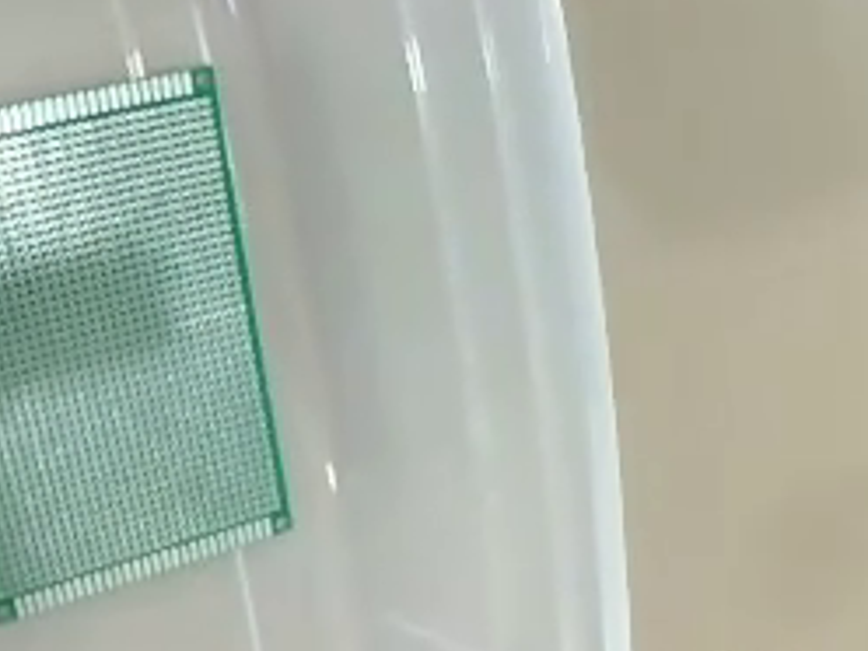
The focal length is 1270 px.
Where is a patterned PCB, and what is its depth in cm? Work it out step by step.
Position in the image: (85, 341)
Opposite edges: (28, 98), (170, 567)
Size in pixels = sqrt((170 - 28)**2 + (567 - 98)**2) = 490 px
Physical size ~ 12.1 cm
Depth = focal length * physical size / size in pixels = 1270 * 12.1 / 490 = 31.4 cm
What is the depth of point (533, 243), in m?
0.24
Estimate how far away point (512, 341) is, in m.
0.25
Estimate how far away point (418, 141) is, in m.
0.27
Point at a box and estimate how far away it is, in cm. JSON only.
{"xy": [554, 383], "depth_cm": 24.7}
